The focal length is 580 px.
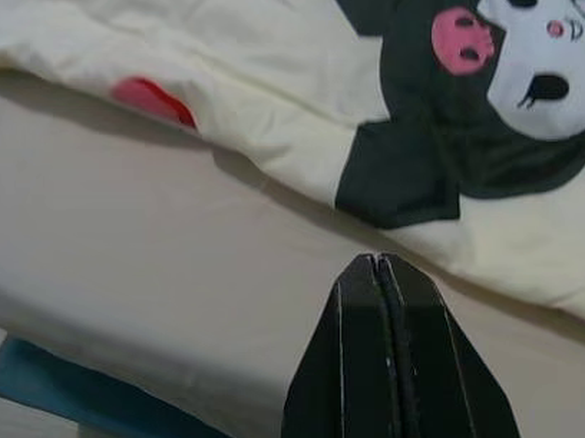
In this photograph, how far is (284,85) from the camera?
12.89 inches

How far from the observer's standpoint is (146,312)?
0.332 metres

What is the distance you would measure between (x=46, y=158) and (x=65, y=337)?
0.370ft

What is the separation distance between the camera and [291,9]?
13.32 inches

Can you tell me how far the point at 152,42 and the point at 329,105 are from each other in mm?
117

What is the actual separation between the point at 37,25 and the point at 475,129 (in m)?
0.275

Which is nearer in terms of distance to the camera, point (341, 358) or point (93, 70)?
point (341, 358)

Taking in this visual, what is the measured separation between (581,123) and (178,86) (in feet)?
0.727

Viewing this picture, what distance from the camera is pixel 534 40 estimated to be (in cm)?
31.2

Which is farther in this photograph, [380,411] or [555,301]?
[555,301]

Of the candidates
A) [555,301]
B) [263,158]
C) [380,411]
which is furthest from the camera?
[263,158]

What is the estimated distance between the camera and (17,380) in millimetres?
520

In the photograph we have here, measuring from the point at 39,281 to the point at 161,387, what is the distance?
95 millimetres

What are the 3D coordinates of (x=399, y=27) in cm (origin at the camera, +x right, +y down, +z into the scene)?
(6.2, -11.1, 32.8)

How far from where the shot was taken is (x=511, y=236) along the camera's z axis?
0.924ft

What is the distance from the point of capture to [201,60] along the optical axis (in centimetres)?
34.0

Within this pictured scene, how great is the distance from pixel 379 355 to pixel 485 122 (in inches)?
10.15

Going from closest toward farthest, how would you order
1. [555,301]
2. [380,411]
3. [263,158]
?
1. [380,411]
2. [555,301]
3. [263,158]

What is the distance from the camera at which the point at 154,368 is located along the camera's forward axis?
13.31 inches

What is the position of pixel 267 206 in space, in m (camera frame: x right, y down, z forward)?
(-0.014, -0.007, 0.340)

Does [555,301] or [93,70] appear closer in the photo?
[555,301]

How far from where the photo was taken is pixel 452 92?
0.313 meters

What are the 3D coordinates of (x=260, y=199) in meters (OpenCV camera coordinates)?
(-0.018, -0.012, 0.342)
